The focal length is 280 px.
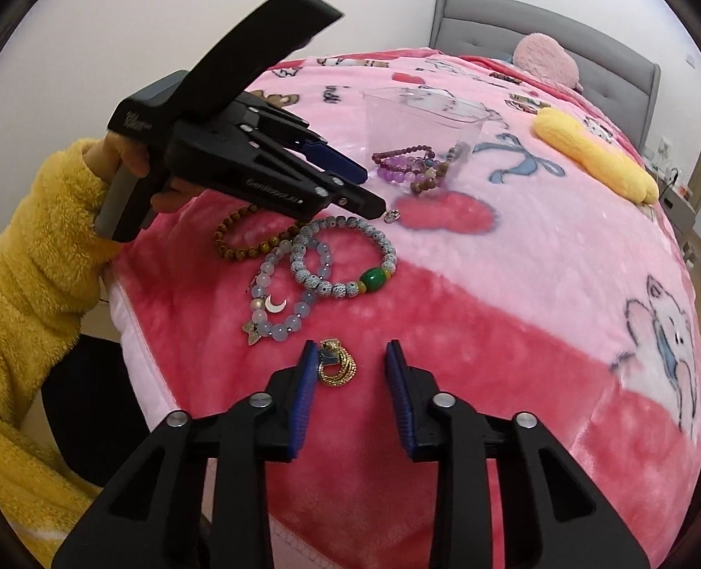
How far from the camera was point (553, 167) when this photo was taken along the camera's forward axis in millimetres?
285

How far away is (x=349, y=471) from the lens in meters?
0.096

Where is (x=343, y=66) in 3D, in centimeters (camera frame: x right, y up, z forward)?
(-1.9, 60.8, 60.7)

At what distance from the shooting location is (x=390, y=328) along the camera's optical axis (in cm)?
13.7

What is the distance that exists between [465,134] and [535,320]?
0.139 meters

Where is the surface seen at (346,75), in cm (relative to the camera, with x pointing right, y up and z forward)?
(-0.9, 51.3, 54.8)

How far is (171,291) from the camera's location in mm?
173

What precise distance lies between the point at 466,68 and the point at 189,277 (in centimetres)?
143.0

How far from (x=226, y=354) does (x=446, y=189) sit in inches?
8.35

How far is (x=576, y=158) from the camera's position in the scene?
1.067 ft

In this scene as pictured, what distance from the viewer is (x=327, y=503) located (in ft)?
0.288

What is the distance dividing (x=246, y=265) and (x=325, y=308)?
0.060 metres

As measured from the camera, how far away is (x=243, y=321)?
14.2cm

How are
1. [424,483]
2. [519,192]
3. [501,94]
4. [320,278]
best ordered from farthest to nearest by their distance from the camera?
[501,94] > [519,192] > [320,278] > [424,483]

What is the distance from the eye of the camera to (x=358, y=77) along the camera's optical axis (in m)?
0.541

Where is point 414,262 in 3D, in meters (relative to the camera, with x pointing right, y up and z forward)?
(0.039, 0.014, 0.169)

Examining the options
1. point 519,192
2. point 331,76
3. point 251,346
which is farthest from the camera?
point 331,76

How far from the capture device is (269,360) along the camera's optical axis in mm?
127

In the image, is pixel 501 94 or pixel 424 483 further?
pixel 501 94

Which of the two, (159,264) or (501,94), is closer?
(159,264)

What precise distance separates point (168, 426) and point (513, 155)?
1.336 feet

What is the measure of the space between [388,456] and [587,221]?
0.288 metres

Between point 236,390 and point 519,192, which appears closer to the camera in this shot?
point 236,390
